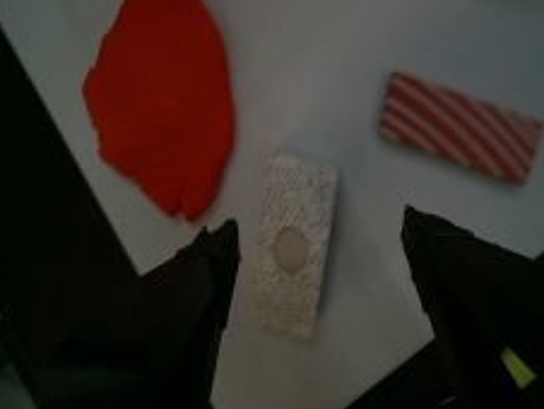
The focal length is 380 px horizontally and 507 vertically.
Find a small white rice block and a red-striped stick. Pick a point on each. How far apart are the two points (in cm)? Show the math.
Small white rice block: pixel (290, 244), depth ≈ 19.8 cm
Red-striped stick: pixel (463, 128), depth ≈ 18.6 cm
Offset in the image plane ≈ 9.7 cm
Depth offset = 19.8 − 18.6 = 1.2 cm
Total distance = √(offset in the image plane² + depth offset²) = √(9.7² + 1.2²) = 9.8 cm
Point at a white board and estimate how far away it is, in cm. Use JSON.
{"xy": [355, 27], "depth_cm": 20.0}
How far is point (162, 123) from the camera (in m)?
0.21
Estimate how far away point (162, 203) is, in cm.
21.7
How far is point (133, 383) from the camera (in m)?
0.07
